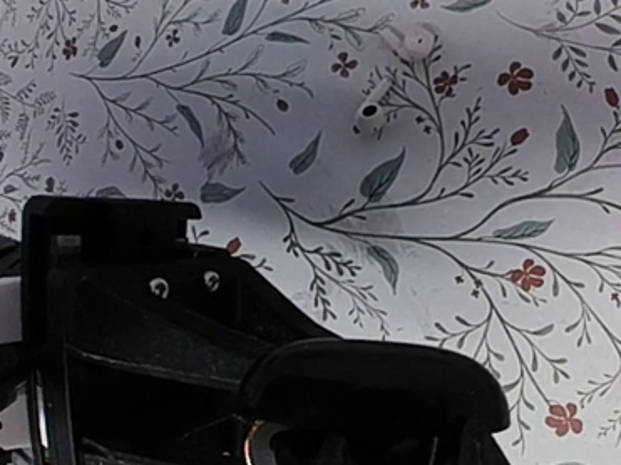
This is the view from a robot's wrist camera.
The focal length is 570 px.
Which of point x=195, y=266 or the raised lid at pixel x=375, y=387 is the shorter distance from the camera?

The raised lid at pixel x=375, y=387

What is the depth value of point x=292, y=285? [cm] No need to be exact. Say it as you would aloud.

Thirty-one centimetres

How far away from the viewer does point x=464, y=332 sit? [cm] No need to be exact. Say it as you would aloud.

Twenty-seven centimetres

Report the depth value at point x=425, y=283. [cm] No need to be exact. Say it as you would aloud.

Twenty-eight centimetres

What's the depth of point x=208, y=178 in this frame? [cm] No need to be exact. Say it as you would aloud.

Thirty-four centimetres

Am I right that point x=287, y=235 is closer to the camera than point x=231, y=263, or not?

Nope

